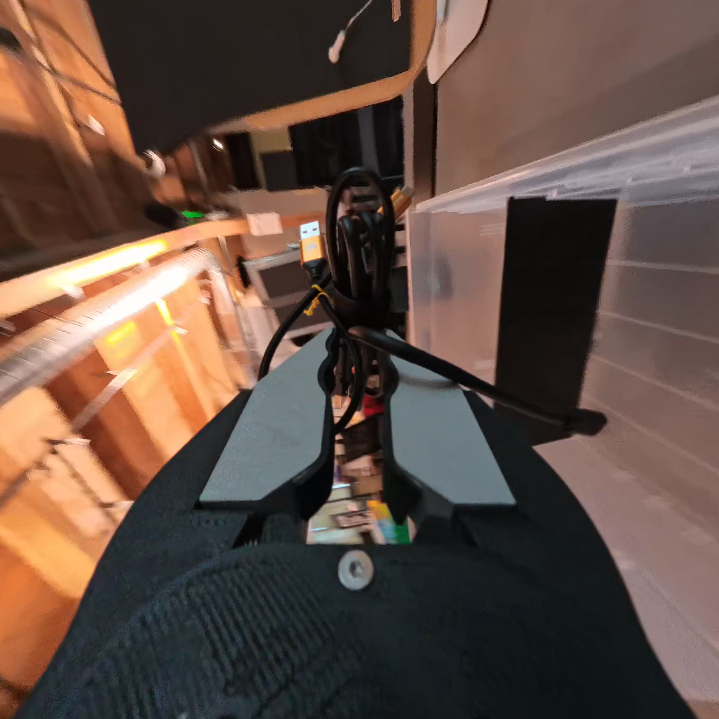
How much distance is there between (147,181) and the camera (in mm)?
4371

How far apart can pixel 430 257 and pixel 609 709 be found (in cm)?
32.5

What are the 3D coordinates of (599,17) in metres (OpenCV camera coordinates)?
(0.152, -0.217, 0.191)

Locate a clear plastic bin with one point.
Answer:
(661, 311)

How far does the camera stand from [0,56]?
2.677 meters

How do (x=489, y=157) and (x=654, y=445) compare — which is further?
(x=489, y=157)

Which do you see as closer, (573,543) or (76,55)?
(573,543)

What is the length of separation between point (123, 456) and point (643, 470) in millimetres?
4321

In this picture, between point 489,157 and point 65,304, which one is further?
point 65,304

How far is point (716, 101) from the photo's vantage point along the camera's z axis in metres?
0.069

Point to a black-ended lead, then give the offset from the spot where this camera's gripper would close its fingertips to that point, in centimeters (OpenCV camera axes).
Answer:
[583, 422], offset (9.6, 4.1, -2.4)

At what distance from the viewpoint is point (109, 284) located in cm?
344.4

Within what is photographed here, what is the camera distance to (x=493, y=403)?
0.246m

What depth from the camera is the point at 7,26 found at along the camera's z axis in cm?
262.8

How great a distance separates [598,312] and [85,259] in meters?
3.284

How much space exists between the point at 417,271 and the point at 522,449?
0.277 metres

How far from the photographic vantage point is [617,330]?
20.9 centimetres

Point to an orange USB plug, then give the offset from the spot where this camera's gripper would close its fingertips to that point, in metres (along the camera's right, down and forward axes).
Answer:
[311,249], offset (-0.026, -0.045, 0.010)

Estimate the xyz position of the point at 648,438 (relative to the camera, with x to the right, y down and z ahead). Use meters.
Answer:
(0.191, 0.052, 0.199)

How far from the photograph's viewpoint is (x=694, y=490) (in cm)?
17.6
